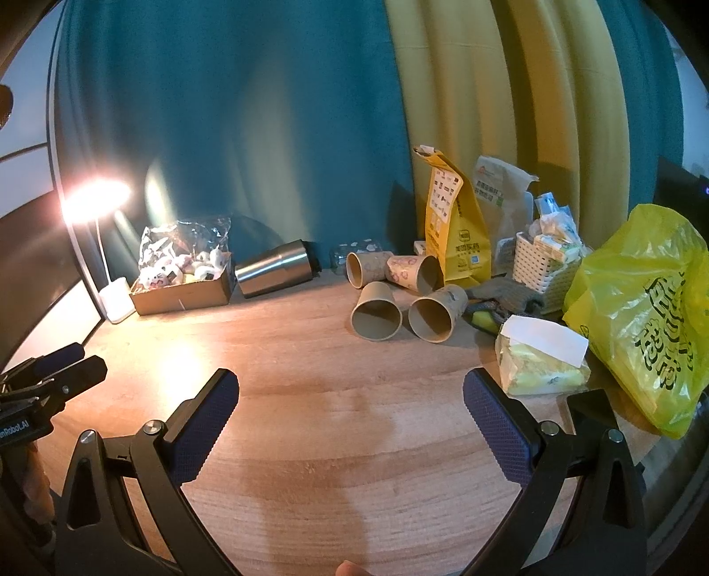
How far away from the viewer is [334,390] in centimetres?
33.1

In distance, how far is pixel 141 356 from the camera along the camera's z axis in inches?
15.39

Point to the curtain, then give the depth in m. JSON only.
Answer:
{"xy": [488, 111], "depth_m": 0.432}

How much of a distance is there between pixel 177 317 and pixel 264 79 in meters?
0.52

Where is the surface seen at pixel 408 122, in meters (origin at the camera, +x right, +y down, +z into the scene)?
(0.118, -0.354, 0.486)

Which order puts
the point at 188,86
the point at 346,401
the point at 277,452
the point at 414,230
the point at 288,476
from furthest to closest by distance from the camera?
the point at 414,230, the point at 188,86, the point at 346,401, the point at 277,452, the point at 288,476

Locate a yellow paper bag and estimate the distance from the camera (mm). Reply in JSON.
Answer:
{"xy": [457, 235], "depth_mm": 414}

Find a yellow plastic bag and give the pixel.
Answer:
(643, 310)

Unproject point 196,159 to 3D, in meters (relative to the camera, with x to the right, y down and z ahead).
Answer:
(-0.322, -0.273, 0.455)

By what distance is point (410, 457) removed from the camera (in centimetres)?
24.2

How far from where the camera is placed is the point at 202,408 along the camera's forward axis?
0.257 feet

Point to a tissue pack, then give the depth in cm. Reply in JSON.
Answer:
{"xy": [541, 359], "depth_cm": 25.5}

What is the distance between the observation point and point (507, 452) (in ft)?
0.22

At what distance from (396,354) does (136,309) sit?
57.8cm

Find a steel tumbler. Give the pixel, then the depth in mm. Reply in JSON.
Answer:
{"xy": [275, 268], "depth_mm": 523}

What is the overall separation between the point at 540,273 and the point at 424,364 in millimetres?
230

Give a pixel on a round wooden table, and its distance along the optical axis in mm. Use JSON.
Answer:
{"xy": [310, 355], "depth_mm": 390}

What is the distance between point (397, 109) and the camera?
47.0cm

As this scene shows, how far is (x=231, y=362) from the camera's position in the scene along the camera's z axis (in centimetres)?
38.4

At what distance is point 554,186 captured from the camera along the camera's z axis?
17.64 inches

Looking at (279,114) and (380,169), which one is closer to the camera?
(279,114)

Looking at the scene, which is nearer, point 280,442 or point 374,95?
point 280,442

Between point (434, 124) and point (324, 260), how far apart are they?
0.39 metres
